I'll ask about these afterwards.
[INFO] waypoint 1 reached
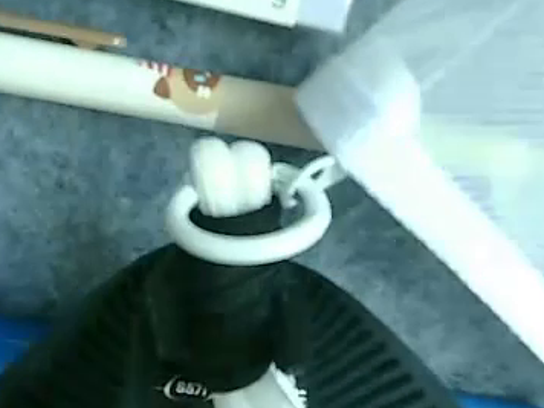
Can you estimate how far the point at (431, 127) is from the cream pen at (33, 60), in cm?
The cream pen at (33, 60) and the point at (431, 127) sit about 7.8 centimeters from each other.
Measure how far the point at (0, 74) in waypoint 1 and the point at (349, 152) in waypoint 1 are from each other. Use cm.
The distance from the point at (0, 74) in waypoint 1 to the point at (349, 152) in waypoint 1 is 6.5 centimeters.
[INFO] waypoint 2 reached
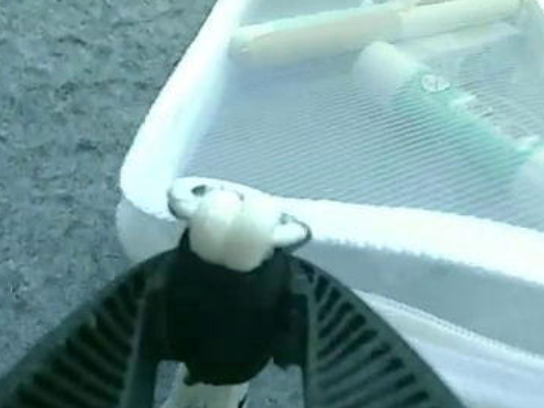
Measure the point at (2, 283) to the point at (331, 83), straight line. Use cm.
The straight-line distance between the point at (2, 283) and the point at (331, 83) is 13.5 centimeters.
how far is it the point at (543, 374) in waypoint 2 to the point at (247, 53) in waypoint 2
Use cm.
Measured in 3D, the distance from the point at (543, 374) in waypoint 2 to the point at (247, 53) in waypoint 2 is 13.8 centimeters.
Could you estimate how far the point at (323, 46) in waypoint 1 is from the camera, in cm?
The depth at the point at (323, 46) in waypoint 1 is 13.2 centimeters.
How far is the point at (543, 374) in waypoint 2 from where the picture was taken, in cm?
The point at (543, 374) in waypoint 2 lies at roughly 15.9 centimeters from the camera.
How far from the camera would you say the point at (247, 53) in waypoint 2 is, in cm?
From the lens, the point at (247, 53) in waypoint 2 is about 23.6 centimeters away.
